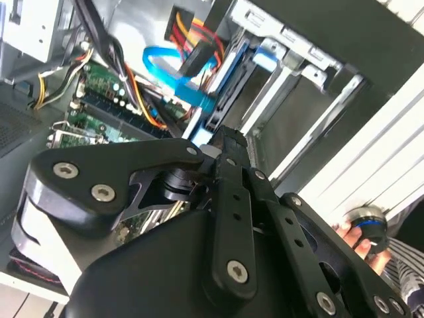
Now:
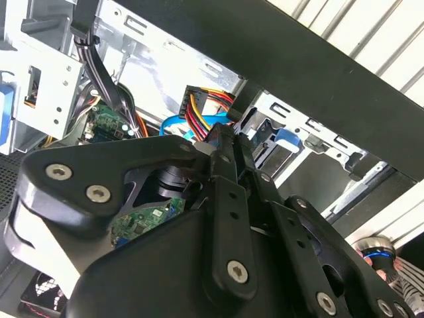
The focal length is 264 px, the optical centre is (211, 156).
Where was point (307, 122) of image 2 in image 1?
[282, 32]
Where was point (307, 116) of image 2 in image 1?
[281, 24]
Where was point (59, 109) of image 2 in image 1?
[43, 27]
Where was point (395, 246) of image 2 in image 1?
[387, 217]
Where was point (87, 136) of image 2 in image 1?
[78, 95]
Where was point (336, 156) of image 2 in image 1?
[313, 77]
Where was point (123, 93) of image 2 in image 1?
[112, 39]
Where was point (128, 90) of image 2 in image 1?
[116, 39]
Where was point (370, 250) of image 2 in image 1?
[361, 220]
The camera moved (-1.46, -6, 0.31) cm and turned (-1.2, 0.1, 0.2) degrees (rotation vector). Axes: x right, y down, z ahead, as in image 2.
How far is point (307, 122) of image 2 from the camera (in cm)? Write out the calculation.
In image 1: (282, 32)
Lens distortion: small
Without the rotation = (282, 32) rotated by (1.2, -0.1, -0.2) degrees = (282, 25)
Shift in y = 25 - 122 = -97 px
Pixels from centre = 25 - 156 = -131 px
Depth = (focal length * move down - pixels from centre * move ahead) / shift = (264 * (-6) - (-131) * 0.31) / (-97) = (-1584 - (-40.61)) / (-97) = -1543.39 / (-97) = 15.9 cm
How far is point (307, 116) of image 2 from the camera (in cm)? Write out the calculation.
In image 1: (281, 24)
Lens distortion: small
Without the rotation = (281, 24) rotated by (1.2, -0.1, -0.2) degrees = (281, 17)
Shift in y = 17 - 116 = -99 px
Pixels from centre = 17 - 156 = -139 px
Depth = (focal length * move down - pixels from centre * move ahead) / shift = (264 * (-6) - (-139) * 0.31) / (-99) = (-1584 - (-43.09)) / (-99) = -1540.91 / (-99) = 15.6 cm
